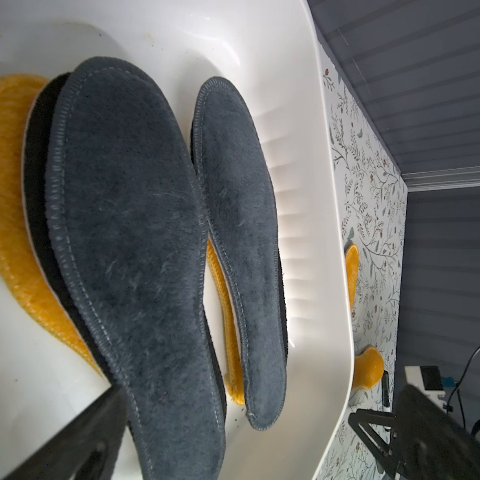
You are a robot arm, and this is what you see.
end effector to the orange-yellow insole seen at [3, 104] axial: 7 cm.
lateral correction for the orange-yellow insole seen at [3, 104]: Left: 11 cm.
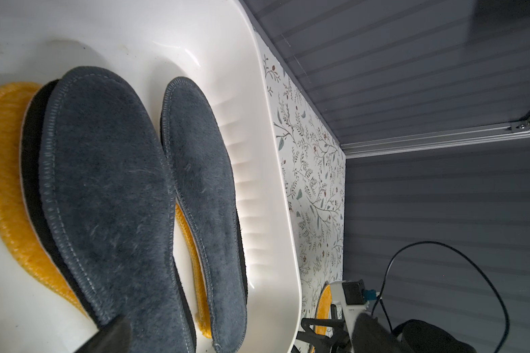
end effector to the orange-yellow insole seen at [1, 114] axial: 7 cm.
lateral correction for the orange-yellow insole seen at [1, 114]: Left: 13 cm.
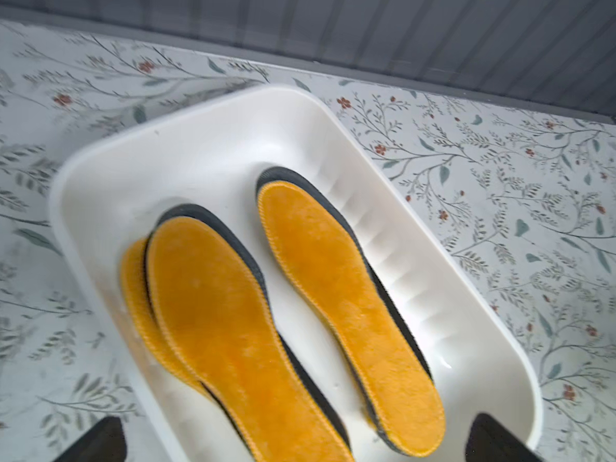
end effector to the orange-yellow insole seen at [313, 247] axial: 20 cm.
